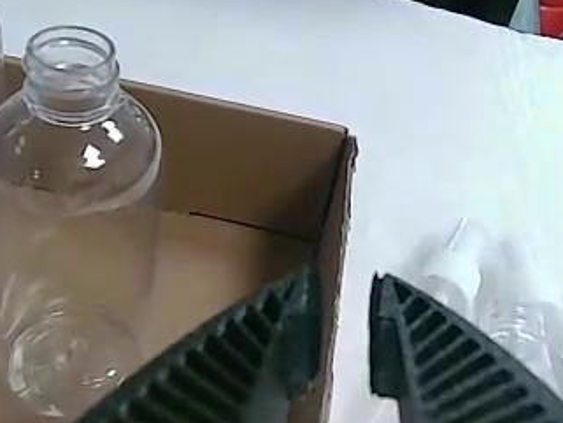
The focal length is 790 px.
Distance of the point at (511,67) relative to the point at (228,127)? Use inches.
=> 9.9
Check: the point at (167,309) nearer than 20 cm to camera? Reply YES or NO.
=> NO
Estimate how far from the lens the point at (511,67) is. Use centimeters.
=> 49.8
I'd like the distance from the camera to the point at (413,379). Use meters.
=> 0.106
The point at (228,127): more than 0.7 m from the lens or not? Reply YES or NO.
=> NO
